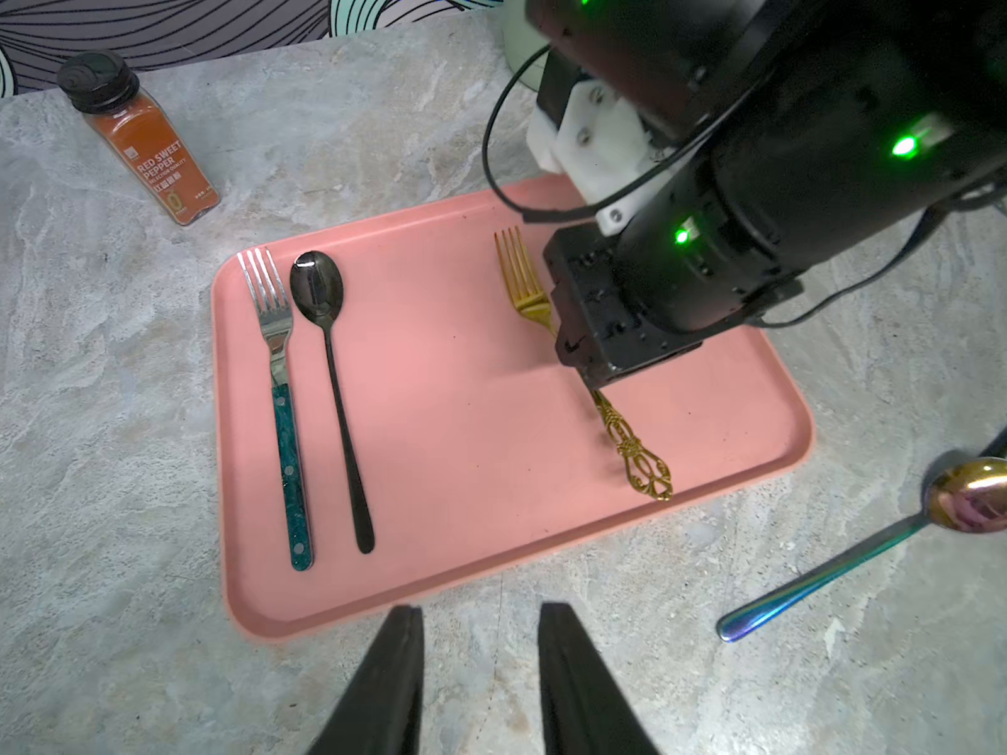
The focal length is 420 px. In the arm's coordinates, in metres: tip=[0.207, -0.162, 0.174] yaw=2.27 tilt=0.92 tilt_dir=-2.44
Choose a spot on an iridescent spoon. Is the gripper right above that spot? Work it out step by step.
Iridescent spoon: pixel (980, 496)
Spot straight below the gripper: (483, 605)
Offset right in the picture ~ 0.299 m
Offset up in the picture ~ 0.053 m
Picture right, in the arm's axes = (cos(yaw), sin(yaw)) = (cos(2.27), sin(2.27)) = (-0.644, 0.765)
Picture up, in the arm's axes = (-sin(yaw), cos(yaw)) = (-0.765, -0.644)
Move = offset right * picture right + offset up * picture up = 0.299 * (-0.644, 0.765) + 0.053 * (-0.765, -0.644) = (-0.233, 0.195) m
Target = tip + move = (0.207, -0.162) + (-0.233, 0.195) = (-0.026, 0.033) m
Length of the move = sqrt((-0.233)**2 + 0.195**2) = 0.304 m
Lined up (within 0.02 m)? 0.304 >= 0.02, so no
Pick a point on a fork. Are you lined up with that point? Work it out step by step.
Fork: pixel (271, 302)
Spot straight below the gripper: (483, 605)
Offset right in the picture ~ -0.161 m
Offset up in the picture ~ 0.195 m
Picture right, in the arm's axes = (cos(yaw), sin(yaw)) = (cos(2.27), sin(2.27)) = (-0.644, 0.765)
Picture up, in the arm's axes = (-sin(yaw), cos(yaw)) = (-0.765, -0.644)
Move = offset right * picture right + offset up * picture up = -0.161 * (-0.644, 0.765) + 0.195 * (-0.765, -0.644) = (-0.045, -0.249) m
Target = tip + move = (0.207, -0.162) + (-0.045, -0.249) = (0.162, -0.411) m
Length of the move = sqrt((-0.045)**2 + (-0.249)**2) = 0.253 m
Lined up (within 0.02 m)? 0.253 >= 0.02, so no
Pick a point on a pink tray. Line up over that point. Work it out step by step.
Pink tray: pixel (489, 462)
Spot straight below the gripper: (483, 605)
Offset right in the picture ~ 0.005 m
Offset up in the picture ~ 0.078 m
Picture right, in the arm's axes = (cos(yaw), sin(yaw)) = (cos(2.27), sin(2.27)) = (-0.644, 0.765)
Picture up, in the arm's axes = (-sin(yaw), cos(yaw)) = (-0.765, -0.644)
Move = offset right * picture right + offset up * picture up = 0.005 * (-0.644, 0.765) + 0.078 * (-0.765, -0.644) = (-0.063, -0.046) m
Target = tip + move = (0.207, -0.162) + (-0.063, -0.046) = (0.144, -0.208) m
Length of the move = sqrt((-0.063)**2 + (-0.046)**2) = 0.078 m
Lined up before the move (within 0.02 m)? 0.078 >= 0.02, so no
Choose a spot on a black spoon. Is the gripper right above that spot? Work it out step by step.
Black spoon: pixel (318, 289)
Spot straight below the gripper: (483, 605)
Offset right in the picture ~ -0.121 m
Offset up in the picture ~ 0.197 m
Picture right, in the arm's axes = (cos(yaw), sin(yaw)) = (cos(2.27), sin(2.27)) = (-0.644, 0.765)
Picture up, in the arm's axes = (-sin(yaw), cos(yaw)) = (-0.765, -0.644)
Move = offset right * picture right + offset up * picture up = -0.121 * (-0.644, 0.765) + 0.197 * (-0.765, -0.644) = (-0.073, -0.219) m
Target = tip + move = (0.207, -0.162) + (-0.073, -0.219) = (0.134, -0.381) m
Length of the move = sqrt((-0.073)**2 + (-0.219)**2) = 0.231 m
Lined up (within 0.02 m)? 0.231 >= 0.02, so no
